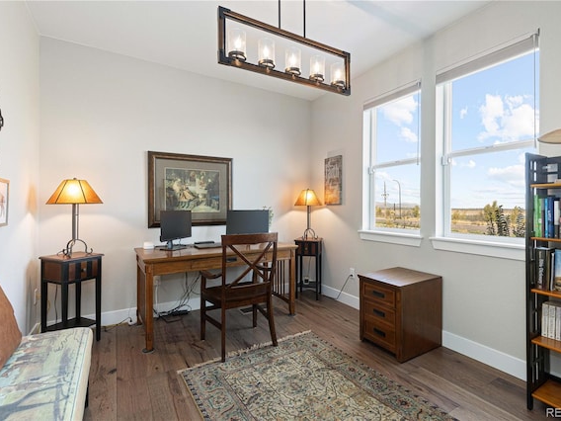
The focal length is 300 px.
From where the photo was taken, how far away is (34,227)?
288 cm

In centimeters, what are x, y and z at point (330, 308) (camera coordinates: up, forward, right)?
(-121, 364, 62)

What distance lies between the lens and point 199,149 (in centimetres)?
374

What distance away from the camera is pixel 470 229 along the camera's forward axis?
2565 millimetres

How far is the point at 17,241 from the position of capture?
7.85 ft

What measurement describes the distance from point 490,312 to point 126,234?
141 inches

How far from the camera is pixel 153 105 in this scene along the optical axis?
11.5 ft

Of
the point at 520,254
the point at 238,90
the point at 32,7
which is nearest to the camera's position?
the point at 520,254

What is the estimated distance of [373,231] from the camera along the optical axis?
11.3ft

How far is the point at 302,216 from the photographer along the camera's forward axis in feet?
14.8

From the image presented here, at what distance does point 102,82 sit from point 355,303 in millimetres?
3798

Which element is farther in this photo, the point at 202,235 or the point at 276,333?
the point at 202,235

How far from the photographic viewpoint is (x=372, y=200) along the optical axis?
362 centimetres

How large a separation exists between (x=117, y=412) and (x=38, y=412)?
836 mm

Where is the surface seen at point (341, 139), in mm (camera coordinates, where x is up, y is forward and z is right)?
(954, 3984, 828)

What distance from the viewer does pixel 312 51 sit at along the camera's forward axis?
3.07 meters

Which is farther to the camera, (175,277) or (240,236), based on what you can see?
(175,277)

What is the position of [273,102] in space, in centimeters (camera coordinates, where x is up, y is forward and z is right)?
(155, 427, -10)

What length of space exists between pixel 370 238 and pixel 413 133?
1.25 metres

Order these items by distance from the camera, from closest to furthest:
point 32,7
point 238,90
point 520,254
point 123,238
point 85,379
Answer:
1. point 85,379
2. point 520,254
3. point 32,7
4. point 123,238
5. point 238,90

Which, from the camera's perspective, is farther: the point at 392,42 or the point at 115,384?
the point at 392,42

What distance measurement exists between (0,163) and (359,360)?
2.95m

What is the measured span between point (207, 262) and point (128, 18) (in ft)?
7.56
